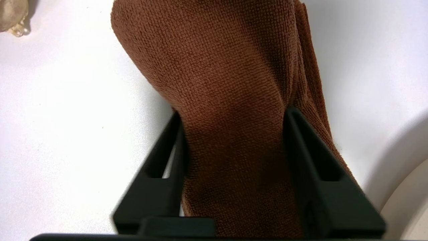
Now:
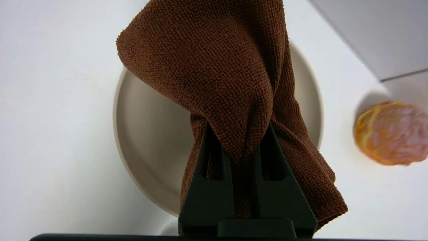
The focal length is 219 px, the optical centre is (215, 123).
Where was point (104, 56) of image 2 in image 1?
[353, 109]
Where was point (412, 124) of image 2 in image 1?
out of view
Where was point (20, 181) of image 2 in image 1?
out of view
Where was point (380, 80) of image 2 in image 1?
out of view
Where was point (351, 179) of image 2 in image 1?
out of view
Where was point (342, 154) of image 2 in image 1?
out of view
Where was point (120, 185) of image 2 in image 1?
out of view
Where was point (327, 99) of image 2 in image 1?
out of view
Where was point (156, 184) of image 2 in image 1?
out of view
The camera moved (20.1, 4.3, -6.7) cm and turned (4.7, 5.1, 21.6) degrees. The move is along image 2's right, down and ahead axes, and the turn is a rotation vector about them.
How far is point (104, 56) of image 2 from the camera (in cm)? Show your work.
Same point in image 1: (353, 109)
Lens distortion: small
With the camera's turn undone = (353, 109) rotated by (-4.7, -5.1, -21.6) degrees = (316, 83)
Shift in x = 316 - 104 = 212 px
Pixels from centre = 316 - 215 = 101 px
Depth = (focal length * move right - pixels from centre * move ahead) / shift = (219 * 20.1 - 101 * (-6.7)) / 212 = (4401.9 - (-676.7)) / 212 = 5078.6 / 212 = 24.0 cm
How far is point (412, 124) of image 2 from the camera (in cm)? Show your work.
Same point in image 1: out of view, so can't triangulate
Depth ~ 24.2 cm
